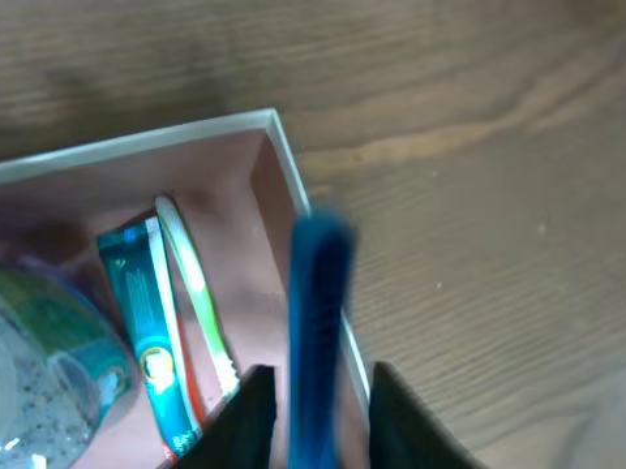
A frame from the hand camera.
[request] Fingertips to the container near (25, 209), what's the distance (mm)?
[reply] 138 mm
